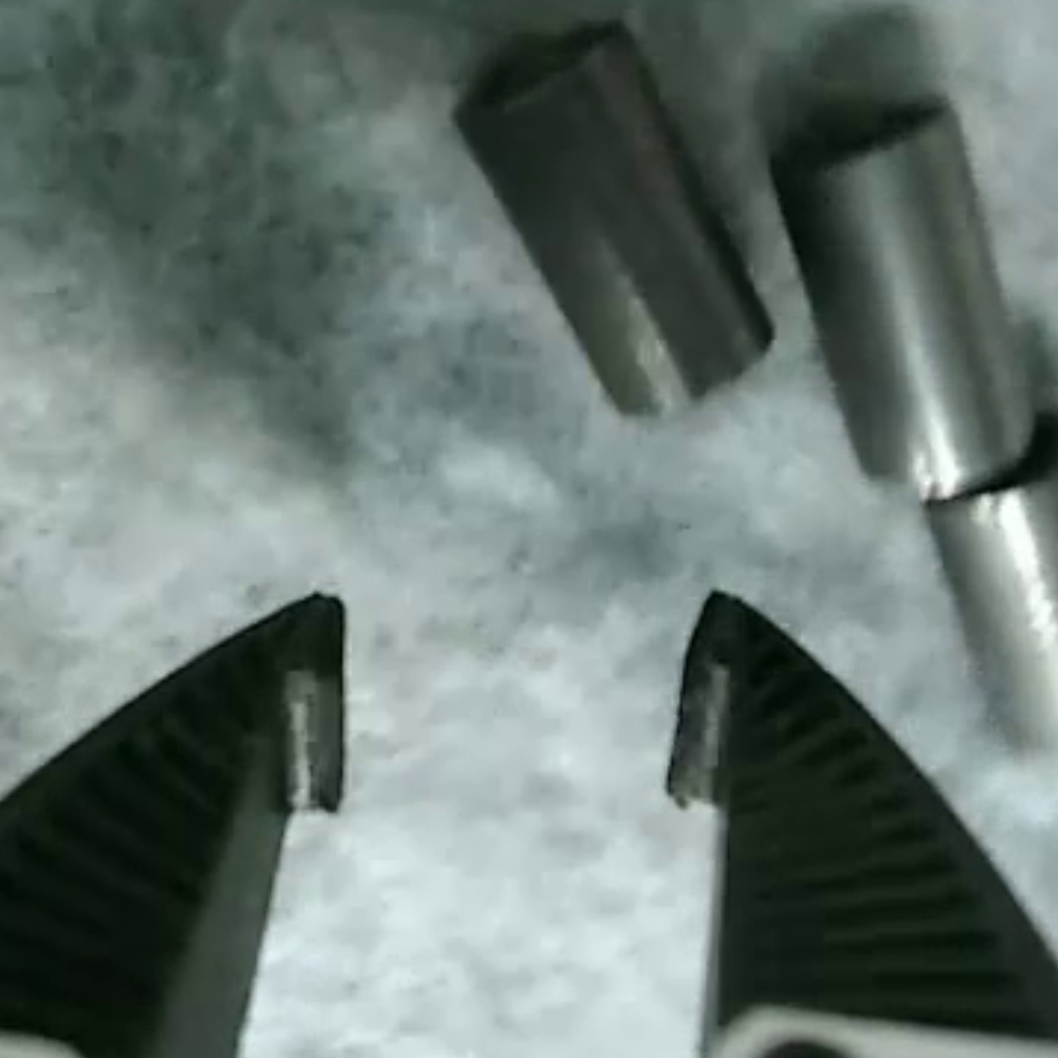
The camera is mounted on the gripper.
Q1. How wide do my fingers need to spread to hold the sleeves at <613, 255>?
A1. About 1.7 centimetres.

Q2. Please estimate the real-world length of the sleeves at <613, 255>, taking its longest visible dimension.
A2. About 3.8 centimetres.

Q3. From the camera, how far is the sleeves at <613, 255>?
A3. About 12.5 centimetres.

